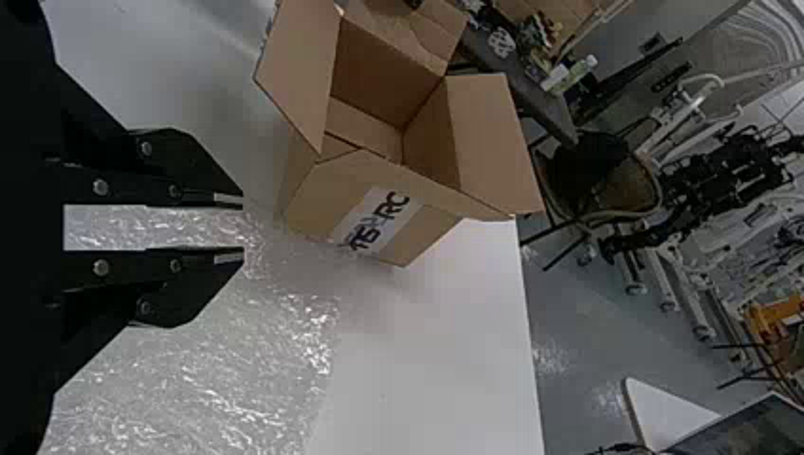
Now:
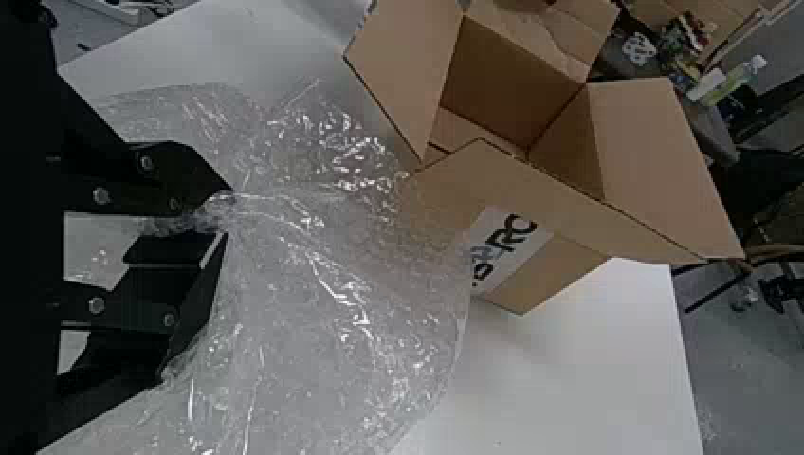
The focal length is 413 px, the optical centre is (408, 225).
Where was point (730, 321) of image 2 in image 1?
[577, 275]
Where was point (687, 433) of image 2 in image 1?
[525, 369]
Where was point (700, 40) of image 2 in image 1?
[549, 38]
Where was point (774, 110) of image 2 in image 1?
[610, 96]
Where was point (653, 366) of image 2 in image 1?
[502, 322]
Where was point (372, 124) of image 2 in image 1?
[257, 124]
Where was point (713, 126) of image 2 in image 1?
[560, 112]
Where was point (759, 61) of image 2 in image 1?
[592, 60]
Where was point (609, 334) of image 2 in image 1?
[469, 300]
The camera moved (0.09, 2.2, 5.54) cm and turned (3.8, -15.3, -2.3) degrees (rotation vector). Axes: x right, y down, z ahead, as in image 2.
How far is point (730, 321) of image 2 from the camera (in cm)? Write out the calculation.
Same point in image 1: (577, 275)
Lens distortion: small
Without the rotation = (577, 275) rotated by (-3.8, 15.3, 2.3) degrees = (725, 325)
Shift in x = 725 - 730 = -5 px, too small to triangulate
Estimated depth ≈ 228.8 cm
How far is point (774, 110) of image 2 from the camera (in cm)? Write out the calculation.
Same point in image 1: (610, 96)
Lens distortion: small
Without the rotation = (610, 96) rotated by (-3.8, 15.3, 2.3) degrees = (771, 116)
Shift in y = 116 - 110 = 6 px, too small to triangulate
Estimated depth ≈ 361.5 cm
